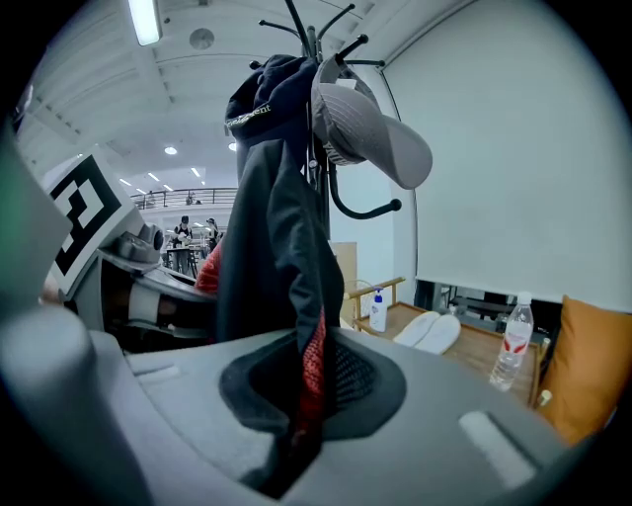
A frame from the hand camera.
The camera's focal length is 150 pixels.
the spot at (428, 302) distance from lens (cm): 92.9
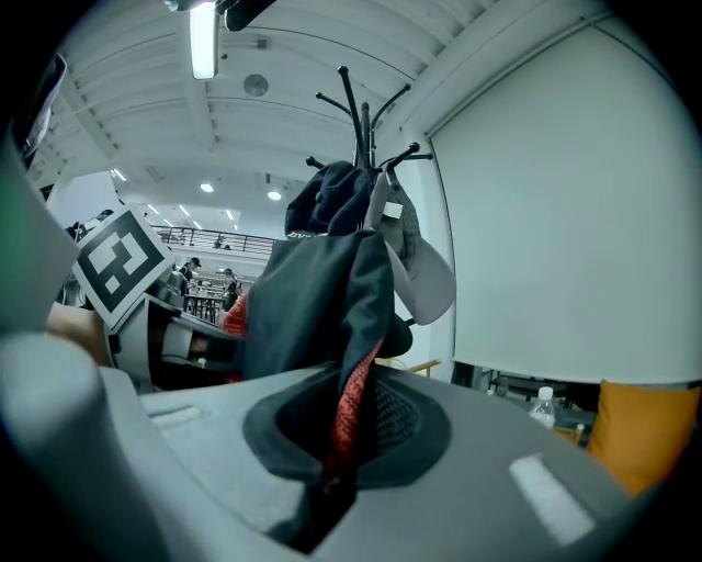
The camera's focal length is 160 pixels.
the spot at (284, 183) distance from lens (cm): 501.4
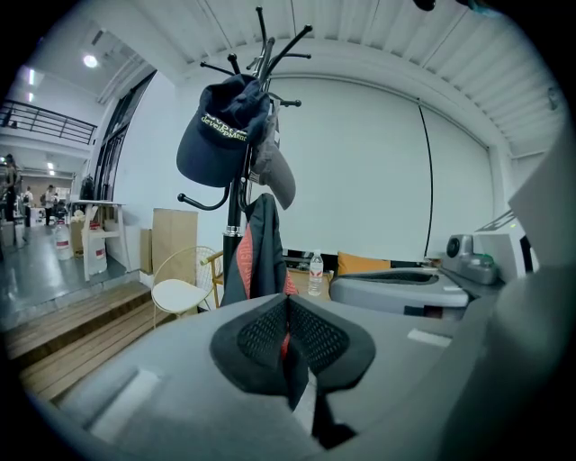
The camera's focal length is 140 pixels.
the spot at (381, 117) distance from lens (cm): 94.5
